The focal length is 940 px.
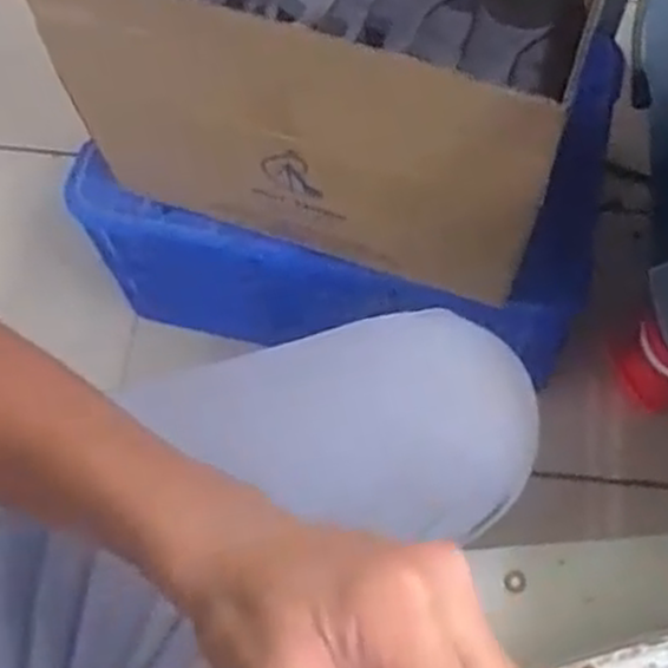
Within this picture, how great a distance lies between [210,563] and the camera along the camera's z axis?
0.314 meters

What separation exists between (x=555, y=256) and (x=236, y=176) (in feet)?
1.155

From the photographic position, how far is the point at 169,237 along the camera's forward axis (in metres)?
1.071

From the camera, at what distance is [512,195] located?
29.74 inches

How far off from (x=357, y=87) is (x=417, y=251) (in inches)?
10.14

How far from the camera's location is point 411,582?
0.887 feet

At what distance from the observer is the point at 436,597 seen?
273mm

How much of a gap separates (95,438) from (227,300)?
77.0 centimetres

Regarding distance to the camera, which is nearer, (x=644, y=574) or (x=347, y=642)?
(x=347, y=642)

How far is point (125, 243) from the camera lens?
1096mm

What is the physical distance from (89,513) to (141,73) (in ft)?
1.736

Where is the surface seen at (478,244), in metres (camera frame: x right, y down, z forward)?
(0.133, -0.082, 0.851)

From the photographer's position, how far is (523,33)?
0.794 m

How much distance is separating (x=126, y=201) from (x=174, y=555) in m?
0.785

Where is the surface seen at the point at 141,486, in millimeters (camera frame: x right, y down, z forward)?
(-67, 52, 348)

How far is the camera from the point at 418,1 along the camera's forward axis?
0.795 m

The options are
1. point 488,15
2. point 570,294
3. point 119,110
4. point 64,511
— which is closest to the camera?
point 64,511

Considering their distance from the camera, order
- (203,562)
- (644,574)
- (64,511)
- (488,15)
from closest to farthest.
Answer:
(203,562) → (64,511) → (644,574) → (488,15)

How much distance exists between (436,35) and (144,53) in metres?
0.246

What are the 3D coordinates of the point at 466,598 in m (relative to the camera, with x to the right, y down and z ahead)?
(0.040, 0.077, 0.285)

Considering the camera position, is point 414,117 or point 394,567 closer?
point 394,567

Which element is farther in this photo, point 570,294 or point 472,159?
point 570,294

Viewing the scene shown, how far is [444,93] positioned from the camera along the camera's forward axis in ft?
2.150
